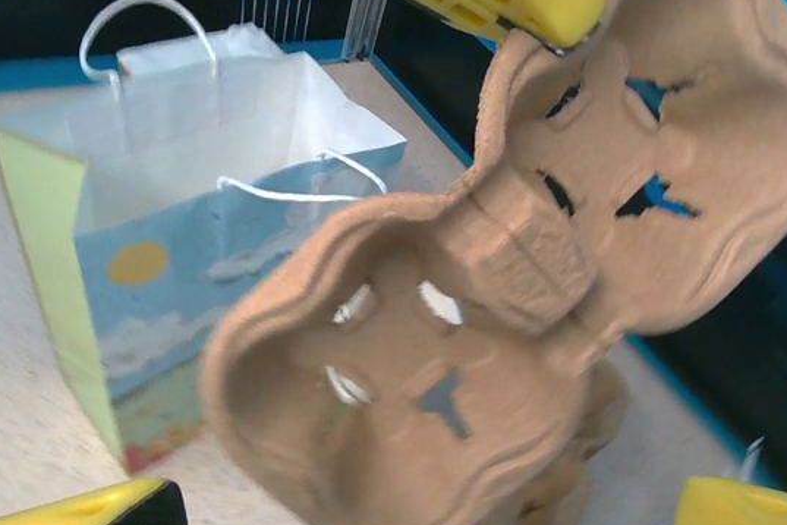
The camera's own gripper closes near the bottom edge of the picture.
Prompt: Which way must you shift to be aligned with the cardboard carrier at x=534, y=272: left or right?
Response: Right

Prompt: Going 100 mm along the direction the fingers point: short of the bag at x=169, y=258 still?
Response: Yes

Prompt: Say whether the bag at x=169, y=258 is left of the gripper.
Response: Yes

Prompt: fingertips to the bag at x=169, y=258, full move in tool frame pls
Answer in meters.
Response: Left: 0.135 m; down: 0.047 m; forward: 0.212 m

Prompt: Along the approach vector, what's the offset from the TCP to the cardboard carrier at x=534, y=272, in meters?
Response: 0.083 m

